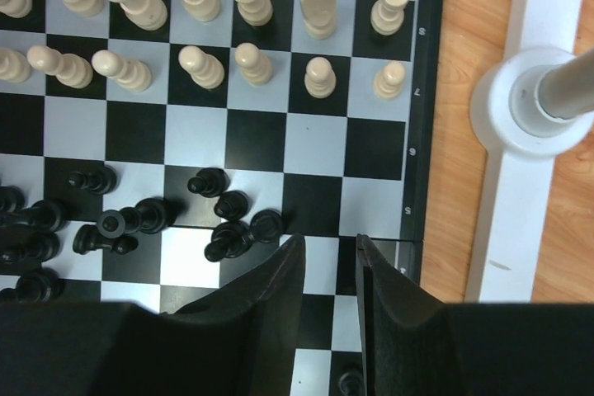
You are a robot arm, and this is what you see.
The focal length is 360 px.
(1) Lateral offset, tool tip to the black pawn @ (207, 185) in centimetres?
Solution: 6.3 left
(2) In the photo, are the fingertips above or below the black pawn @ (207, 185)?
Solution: below
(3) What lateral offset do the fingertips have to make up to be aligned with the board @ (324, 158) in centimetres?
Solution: 0.5 left
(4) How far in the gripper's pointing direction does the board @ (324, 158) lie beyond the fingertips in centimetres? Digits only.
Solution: 5.6
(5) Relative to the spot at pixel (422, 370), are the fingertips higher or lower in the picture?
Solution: higher
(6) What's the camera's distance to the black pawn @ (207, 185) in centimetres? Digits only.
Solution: 17.9
